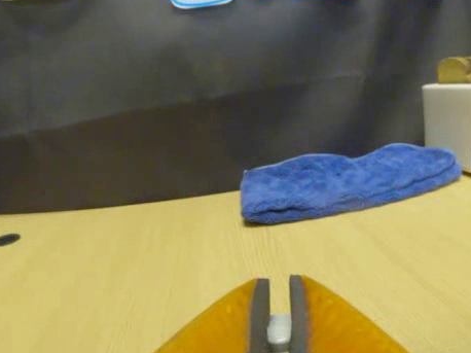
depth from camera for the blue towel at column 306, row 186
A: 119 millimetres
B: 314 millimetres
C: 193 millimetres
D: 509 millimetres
D: 509 millimetres
